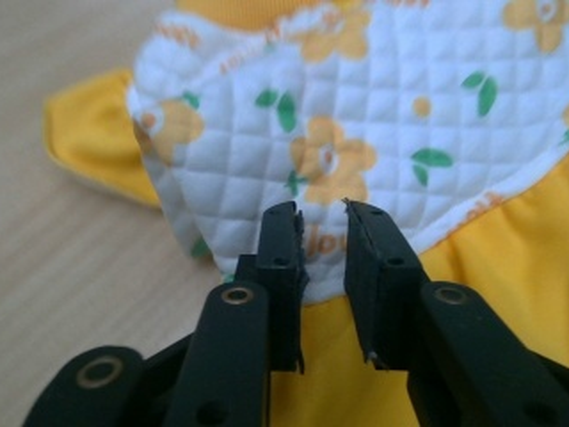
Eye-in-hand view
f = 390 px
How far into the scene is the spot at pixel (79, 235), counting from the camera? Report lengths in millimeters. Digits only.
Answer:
147
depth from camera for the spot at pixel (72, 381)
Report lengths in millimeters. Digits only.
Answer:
55
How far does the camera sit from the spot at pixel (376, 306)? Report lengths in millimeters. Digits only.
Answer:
77
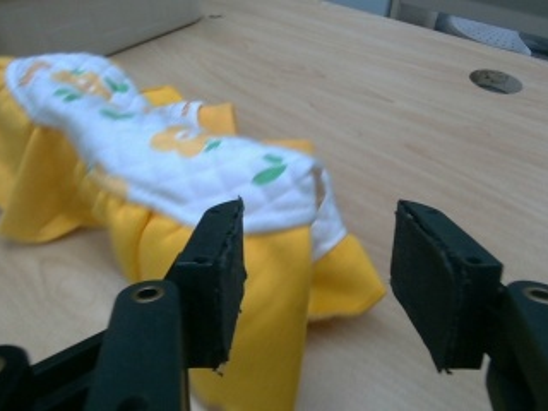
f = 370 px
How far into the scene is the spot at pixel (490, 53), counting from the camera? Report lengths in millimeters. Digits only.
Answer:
398
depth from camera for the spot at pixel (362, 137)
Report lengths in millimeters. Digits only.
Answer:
287
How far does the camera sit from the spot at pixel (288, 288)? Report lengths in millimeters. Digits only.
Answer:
133
